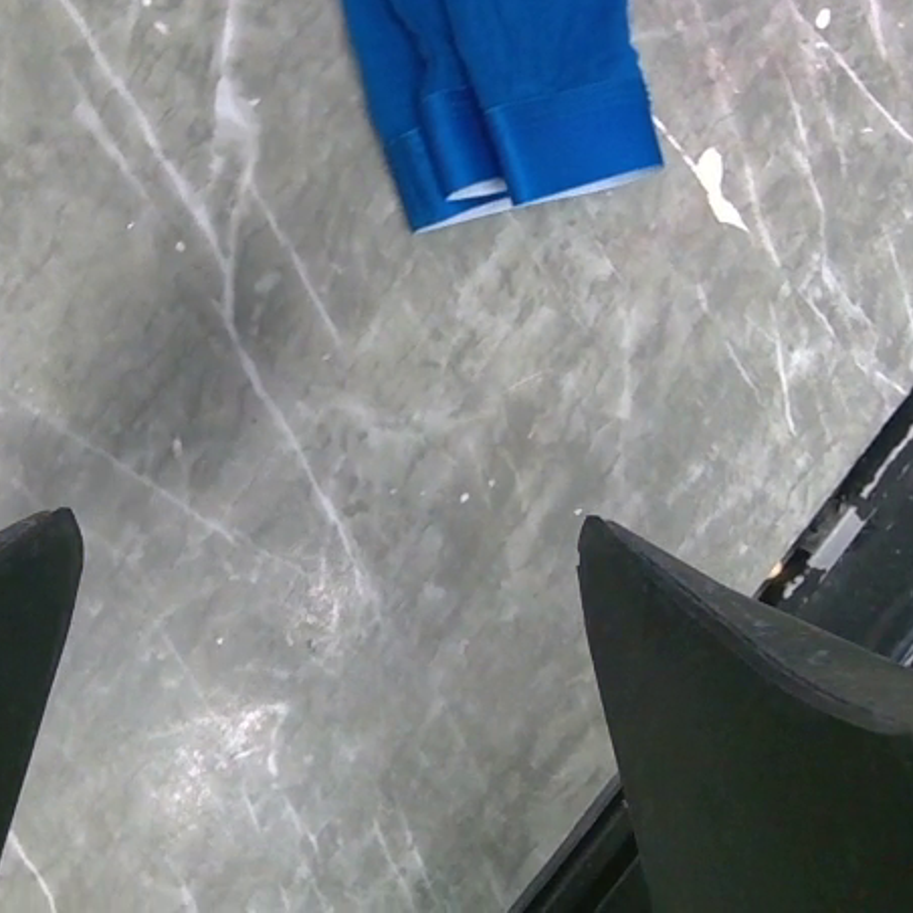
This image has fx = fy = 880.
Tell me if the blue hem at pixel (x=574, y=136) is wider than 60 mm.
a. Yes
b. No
b

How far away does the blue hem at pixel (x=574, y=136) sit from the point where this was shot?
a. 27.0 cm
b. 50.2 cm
a

